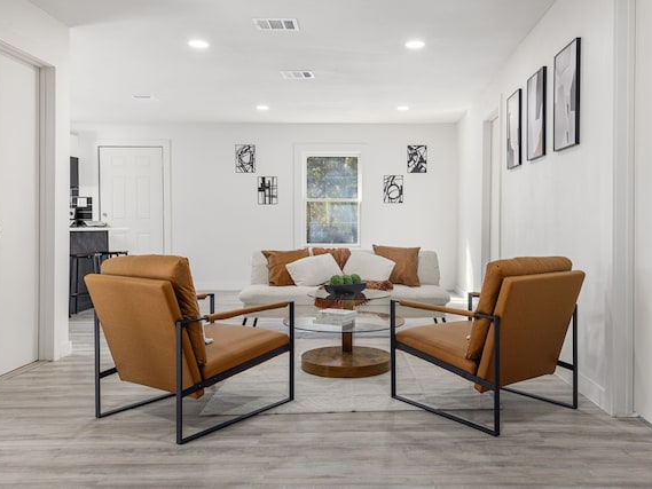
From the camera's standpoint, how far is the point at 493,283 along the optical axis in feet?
8.12

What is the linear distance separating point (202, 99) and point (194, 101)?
18 centimetres

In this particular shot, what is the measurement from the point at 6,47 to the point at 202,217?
4864mm

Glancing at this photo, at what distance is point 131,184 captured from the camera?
8.37 meters

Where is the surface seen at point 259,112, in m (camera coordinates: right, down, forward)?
(-0.93, -1.86, 7.48)

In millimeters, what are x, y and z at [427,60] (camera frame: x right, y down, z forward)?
(984, -1779, 5096)

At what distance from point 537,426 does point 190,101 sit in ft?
18.8

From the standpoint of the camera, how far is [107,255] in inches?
258

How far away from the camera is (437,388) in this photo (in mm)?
3264

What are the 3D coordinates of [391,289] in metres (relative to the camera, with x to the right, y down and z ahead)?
(0.61, 0.42, 4.96)

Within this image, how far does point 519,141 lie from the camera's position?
14.7 ft

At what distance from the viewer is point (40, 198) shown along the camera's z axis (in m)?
4.02

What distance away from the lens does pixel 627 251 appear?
9.09 feet

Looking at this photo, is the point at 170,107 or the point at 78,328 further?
the point at 170,107

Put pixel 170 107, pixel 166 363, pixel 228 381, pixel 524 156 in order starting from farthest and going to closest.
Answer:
1. pixel 170 107
2. pixel 524 156
3. pixel 228 381
4. pixel 166 363

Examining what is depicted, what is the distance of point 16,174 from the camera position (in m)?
3.80

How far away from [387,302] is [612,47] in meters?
2.61

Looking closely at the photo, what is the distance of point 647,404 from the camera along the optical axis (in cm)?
266

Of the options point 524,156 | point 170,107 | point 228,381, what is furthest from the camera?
point 170,107

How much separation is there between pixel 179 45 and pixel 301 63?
3.87 feet

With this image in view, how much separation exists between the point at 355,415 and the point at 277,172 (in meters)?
5.94

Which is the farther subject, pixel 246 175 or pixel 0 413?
pixel 246 175

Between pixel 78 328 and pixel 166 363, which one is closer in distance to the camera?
pixel 166 363
